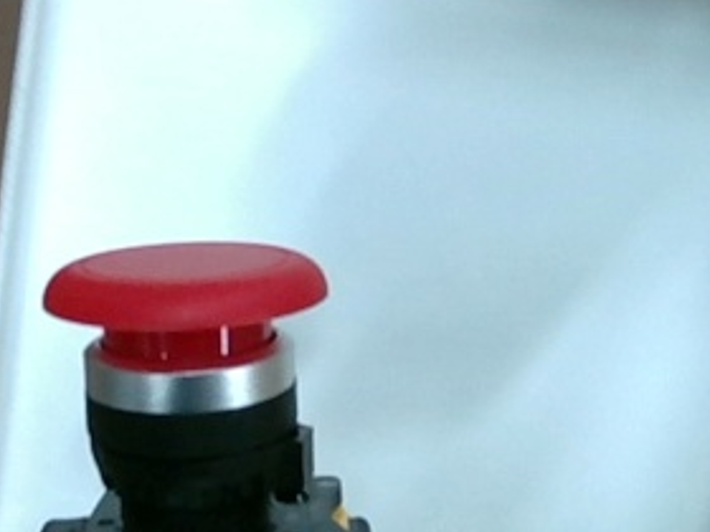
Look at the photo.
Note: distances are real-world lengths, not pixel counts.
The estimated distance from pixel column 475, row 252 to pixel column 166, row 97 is 3.2 inches.
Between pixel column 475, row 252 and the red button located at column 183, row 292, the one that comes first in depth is the red button located at column 183, row 292.
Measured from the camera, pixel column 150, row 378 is 5.1 inches away.
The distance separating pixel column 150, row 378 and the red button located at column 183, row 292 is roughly 0.5 inches.
